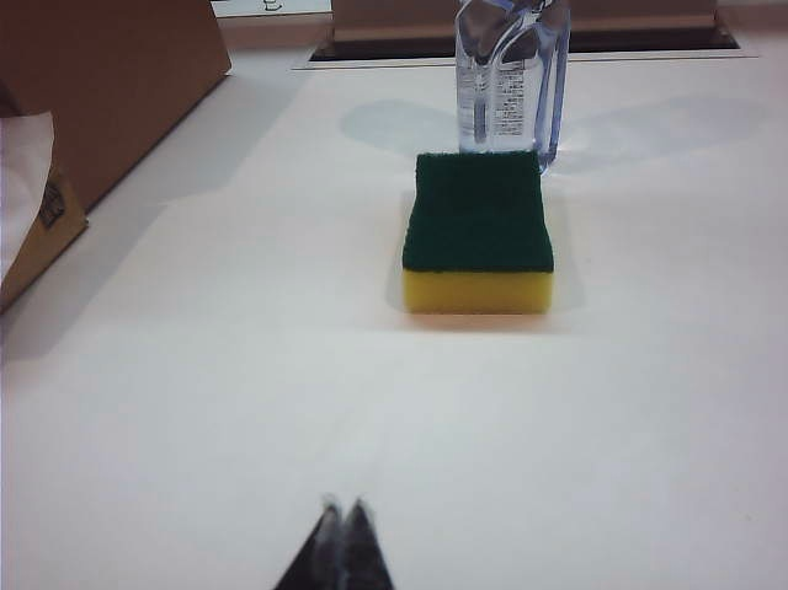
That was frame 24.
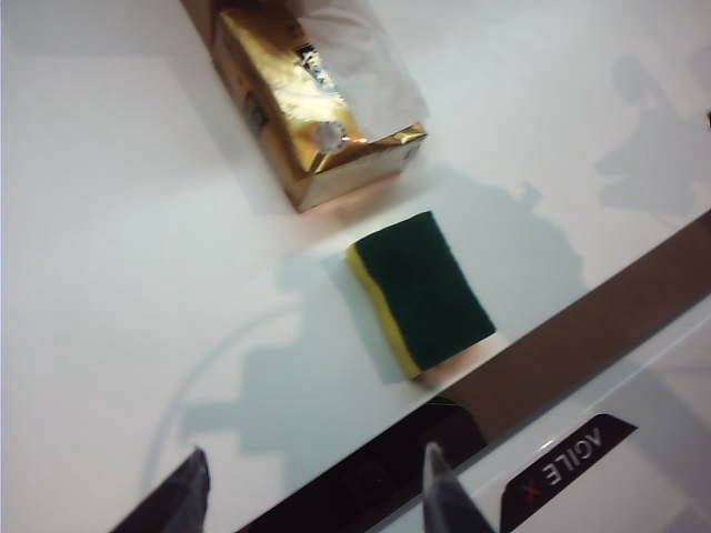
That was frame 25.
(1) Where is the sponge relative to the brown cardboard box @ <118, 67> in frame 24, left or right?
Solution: right
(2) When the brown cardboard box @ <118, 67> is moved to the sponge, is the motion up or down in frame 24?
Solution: down
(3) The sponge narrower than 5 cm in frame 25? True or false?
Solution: False
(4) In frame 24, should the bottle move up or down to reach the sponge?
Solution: down
